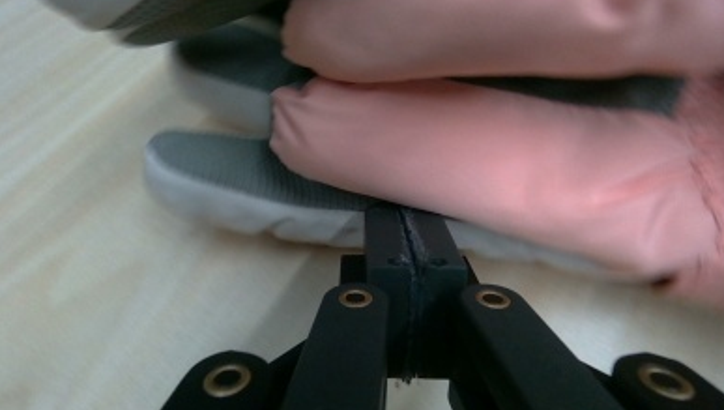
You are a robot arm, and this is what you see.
the surface at [408, 203] camera distance: 94 mm
the surface at [438, 161] distance to camera: 89 mm
lens-to-surface at [62, 379] distance: 109 mm
the surface at [530, 85] depth value: 97 mm
the surface at [345, 167] range from camera: 90 mm
range to the surface at [438, 92]: 93 mm
depth reading for the surface at [199, 171]: 91 mm
